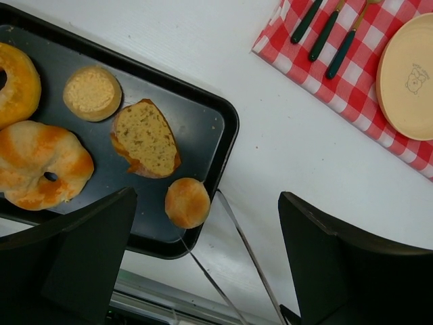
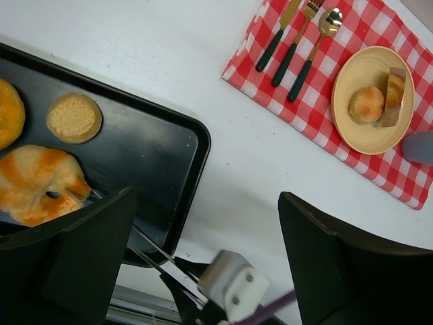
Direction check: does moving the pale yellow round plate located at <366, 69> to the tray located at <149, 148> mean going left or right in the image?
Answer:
left
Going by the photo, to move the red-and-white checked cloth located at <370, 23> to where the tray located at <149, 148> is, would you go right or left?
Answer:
left
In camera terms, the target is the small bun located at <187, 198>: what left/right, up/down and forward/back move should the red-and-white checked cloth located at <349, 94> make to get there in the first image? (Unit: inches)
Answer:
9.8 to the left, 6.1 down, 2.9 back
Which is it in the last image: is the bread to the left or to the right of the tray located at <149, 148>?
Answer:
right
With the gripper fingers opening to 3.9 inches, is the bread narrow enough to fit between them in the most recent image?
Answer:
Yep.
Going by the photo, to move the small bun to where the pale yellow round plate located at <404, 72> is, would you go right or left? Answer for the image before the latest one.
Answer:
right
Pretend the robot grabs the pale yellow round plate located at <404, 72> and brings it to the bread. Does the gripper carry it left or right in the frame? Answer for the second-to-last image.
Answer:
left
